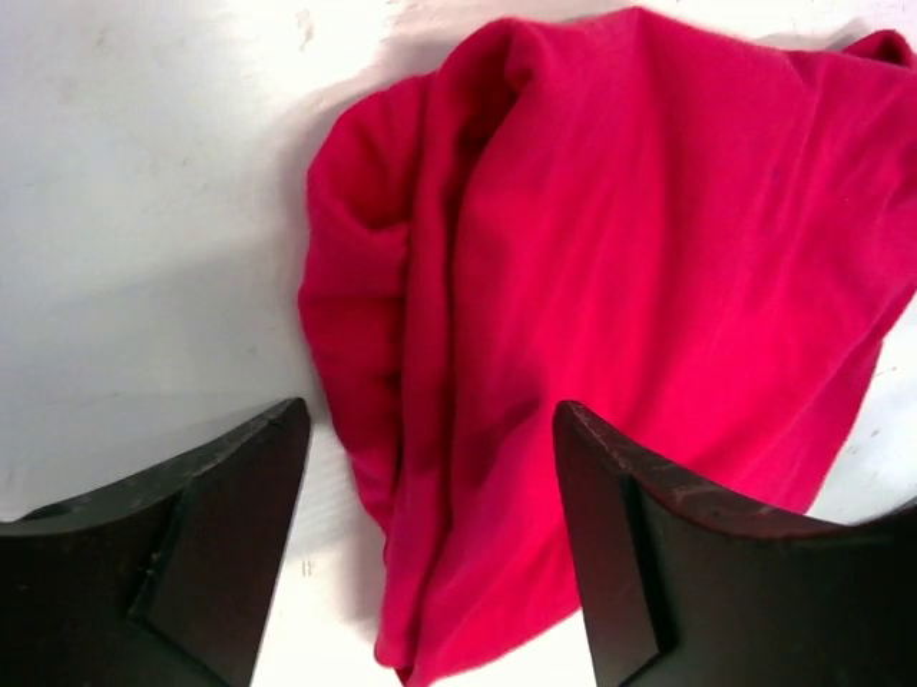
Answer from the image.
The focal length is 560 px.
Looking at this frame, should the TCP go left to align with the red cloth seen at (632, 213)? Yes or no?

No.

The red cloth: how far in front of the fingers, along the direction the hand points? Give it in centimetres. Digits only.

4

